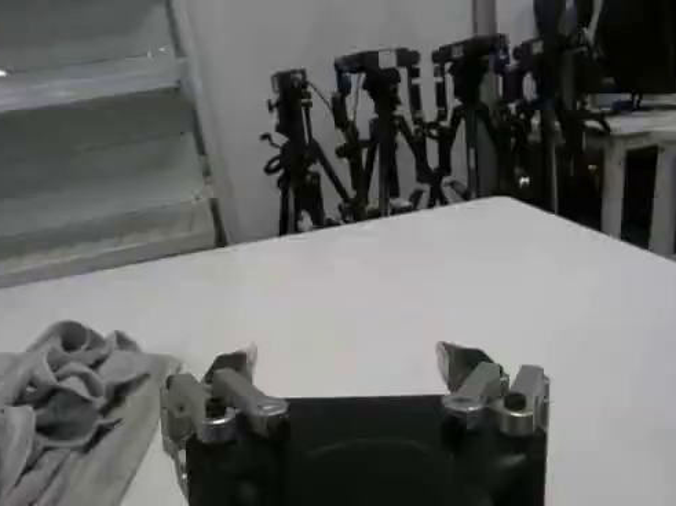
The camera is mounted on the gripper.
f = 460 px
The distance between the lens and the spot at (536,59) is 1.35 m.
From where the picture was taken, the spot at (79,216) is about 1.35 m away.
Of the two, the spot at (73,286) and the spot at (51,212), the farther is the spot at (51,212).
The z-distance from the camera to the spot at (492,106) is 1.34 m.
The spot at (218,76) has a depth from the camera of 1.52 m.
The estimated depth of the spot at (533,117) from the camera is 1.41 m.
